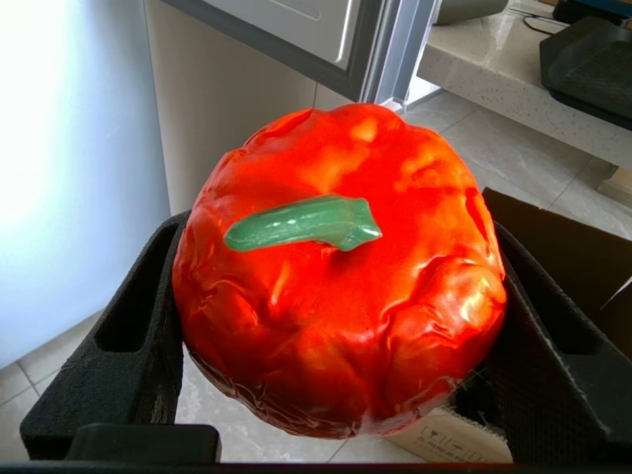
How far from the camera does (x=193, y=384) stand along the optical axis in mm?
1027

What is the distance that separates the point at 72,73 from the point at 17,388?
736 mm

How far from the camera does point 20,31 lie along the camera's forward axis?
2.061ft

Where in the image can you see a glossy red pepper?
(333, 329)

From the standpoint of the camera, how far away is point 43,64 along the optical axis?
0.677m

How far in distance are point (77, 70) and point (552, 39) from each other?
2.369ft

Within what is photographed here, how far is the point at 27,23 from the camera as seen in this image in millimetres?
631

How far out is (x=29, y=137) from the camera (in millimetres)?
721

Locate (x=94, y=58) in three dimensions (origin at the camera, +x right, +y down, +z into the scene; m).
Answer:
(-0.394, -0.316, 0.734)

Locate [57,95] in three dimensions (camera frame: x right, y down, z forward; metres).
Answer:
(-0.452, -0.247, 0.719)

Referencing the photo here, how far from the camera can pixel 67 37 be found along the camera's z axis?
0.684 meters

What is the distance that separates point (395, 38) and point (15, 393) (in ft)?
3.581

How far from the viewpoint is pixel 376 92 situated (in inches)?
17.69

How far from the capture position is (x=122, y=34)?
751 millimetres
